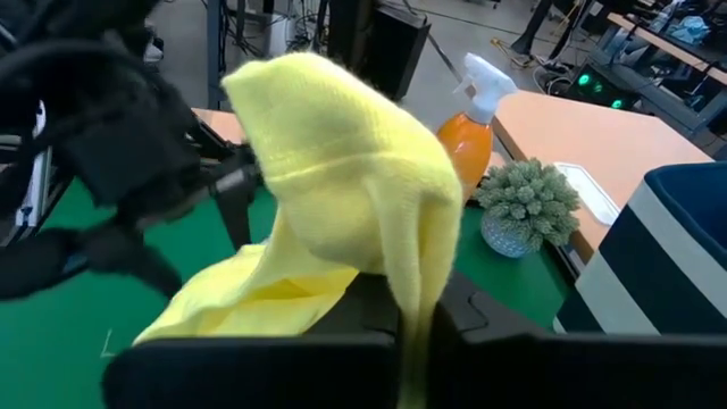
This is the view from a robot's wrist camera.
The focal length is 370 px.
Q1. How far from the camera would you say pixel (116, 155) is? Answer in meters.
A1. 0.193

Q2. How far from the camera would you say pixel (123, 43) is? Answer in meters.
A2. 0.217

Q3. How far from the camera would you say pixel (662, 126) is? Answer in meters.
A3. 1.176

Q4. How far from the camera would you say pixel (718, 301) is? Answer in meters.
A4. 0.276

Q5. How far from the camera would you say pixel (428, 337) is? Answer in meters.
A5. 0.078

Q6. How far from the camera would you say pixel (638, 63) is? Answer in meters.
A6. 3.187

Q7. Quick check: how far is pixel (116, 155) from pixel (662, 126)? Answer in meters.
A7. 1.490

